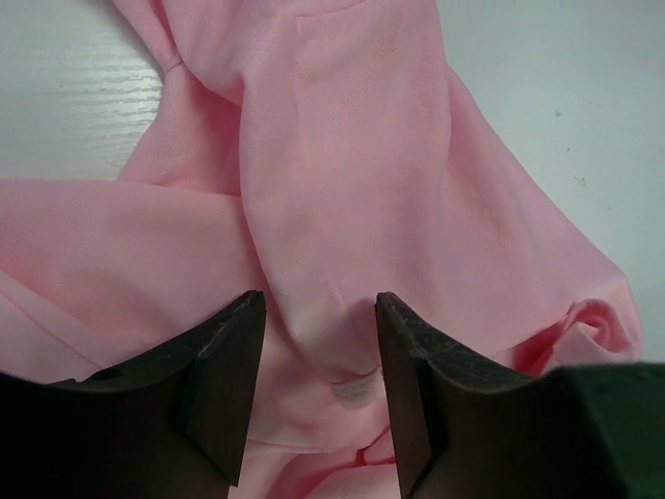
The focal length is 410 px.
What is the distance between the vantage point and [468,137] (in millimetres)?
172

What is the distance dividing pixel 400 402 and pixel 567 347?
0.109 meters

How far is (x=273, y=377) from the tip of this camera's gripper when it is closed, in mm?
32

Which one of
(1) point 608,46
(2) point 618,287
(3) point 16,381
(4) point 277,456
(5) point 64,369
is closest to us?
(3) point 16,381

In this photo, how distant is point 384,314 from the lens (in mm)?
126

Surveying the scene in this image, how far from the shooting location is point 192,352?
0.289 ft

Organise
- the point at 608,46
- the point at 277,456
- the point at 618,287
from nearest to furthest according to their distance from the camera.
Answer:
the point at 277,456, the point at 618,287, the point at 608,46

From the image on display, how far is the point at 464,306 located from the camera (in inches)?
6.31

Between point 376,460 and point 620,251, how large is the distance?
0.217 metres

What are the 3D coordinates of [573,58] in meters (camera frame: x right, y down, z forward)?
(0.137, -0.114, 0.232)

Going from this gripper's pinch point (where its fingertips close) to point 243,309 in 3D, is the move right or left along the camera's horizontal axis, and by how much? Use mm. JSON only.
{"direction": "left", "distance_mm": 22}

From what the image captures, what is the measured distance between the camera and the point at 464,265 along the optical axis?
165 millimetres

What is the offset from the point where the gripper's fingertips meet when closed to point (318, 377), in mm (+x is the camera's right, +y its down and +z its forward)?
(-1, 30, 4)

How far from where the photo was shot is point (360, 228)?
154mm

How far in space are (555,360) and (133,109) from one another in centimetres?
18.9

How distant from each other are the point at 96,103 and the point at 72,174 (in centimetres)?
2.3

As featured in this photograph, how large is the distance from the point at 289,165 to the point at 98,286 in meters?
0.068

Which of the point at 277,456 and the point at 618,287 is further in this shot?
the point at 618,287

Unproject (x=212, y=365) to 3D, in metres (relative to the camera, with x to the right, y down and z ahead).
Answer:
(-0.027, 0.024, 0.088)

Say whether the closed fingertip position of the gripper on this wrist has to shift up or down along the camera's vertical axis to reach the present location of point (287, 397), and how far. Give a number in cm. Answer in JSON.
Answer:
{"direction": "down", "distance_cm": 3.6}

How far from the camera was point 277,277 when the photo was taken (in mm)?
138

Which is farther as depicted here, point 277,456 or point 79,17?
point 277,456

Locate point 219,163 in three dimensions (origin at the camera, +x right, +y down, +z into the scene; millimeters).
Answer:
(-40, -32, 140)

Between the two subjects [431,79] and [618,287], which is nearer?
[431,79]

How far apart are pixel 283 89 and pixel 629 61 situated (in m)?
0.256

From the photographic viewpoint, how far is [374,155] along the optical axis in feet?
0.507

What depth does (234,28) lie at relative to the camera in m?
0.119
